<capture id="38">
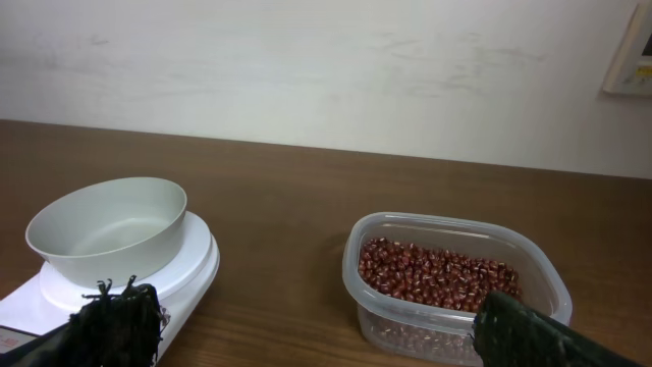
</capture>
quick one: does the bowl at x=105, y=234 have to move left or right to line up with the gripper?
Right.
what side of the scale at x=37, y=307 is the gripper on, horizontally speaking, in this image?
Right.
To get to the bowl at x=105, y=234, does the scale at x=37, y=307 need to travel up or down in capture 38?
Up.
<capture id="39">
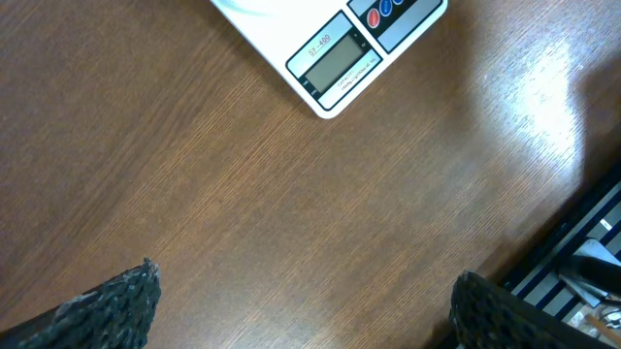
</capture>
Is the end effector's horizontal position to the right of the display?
No.
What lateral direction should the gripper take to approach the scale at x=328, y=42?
Right.
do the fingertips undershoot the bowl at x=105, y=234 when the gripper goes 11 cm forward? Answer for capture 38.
Yes.
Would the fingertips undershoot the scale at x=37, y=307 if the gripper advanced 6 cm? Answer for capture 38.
Yes.
